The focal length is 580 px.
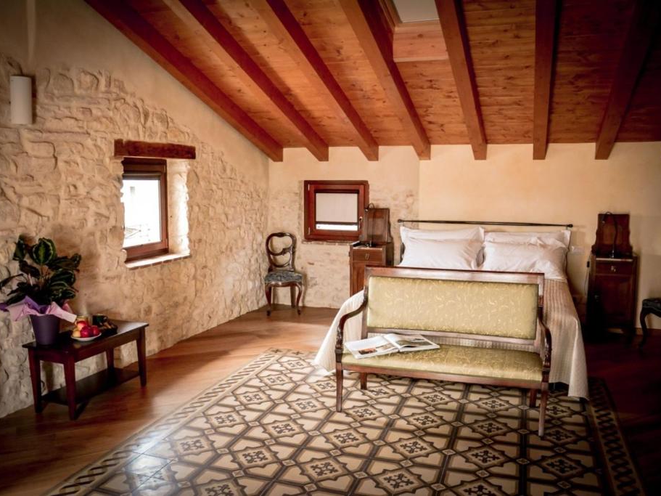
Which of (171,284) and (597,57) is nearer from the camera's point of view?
(597,57)

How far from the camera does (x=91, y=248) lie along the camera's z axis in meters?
4.50

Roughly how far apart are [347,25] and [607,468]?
3485 mm

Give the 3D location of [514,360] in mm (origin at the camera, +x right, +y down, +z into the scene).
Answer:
(1194, 732, 3778)

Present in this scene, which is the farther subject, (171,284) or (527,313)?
(171,284)

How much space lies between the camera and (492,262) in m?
5.84

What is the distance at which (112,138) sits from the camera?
4.64m

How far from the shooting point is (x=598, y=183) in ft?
20.0

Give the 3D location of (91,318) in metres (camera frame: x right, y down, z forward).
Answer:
(-1.79, 0.53, 4.28)

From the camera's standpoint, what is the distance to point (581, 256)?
6.20 m

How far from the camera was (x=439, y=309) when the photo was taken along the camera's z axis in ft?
13.5

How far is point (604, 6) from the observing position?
12.8 ft

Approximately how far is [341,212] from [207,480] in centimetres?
441

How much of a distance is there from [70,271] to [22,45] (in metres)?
1.57

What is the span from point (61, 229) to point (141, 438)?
171 centimetres

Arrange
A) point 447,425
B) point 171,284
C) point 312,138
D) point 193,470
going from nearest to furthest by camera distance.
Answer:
point 193,470 → point 447,425 → point 171,284 → point 312,138

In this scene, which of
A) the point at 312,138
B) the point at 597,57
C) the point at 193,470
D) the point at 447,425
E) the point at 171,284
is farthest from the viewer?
the point at 312,138

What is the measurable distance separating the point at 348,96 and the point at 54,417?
374 centimetres

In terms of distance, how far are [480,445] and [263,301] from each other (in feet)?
13.5

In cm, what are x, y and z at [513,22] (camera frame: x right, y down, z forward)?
(132, -163, 418)

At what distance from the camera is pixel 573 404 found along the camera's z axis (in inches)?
162

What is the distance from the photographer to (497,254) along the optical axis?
5867 mm

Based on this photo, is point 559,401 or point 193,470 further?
point 559,401
